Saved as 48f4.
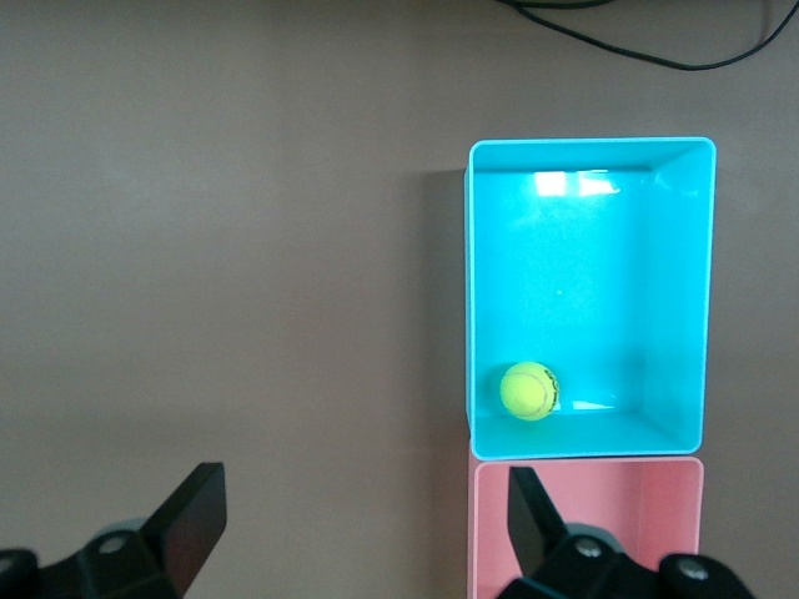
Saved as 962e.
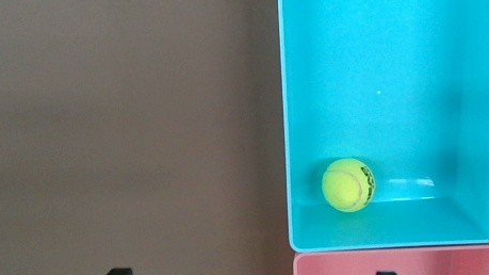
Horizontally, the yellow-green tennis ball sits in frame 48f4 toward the right.
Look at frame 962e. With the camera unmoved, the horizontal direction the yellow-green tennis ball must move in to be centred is left.
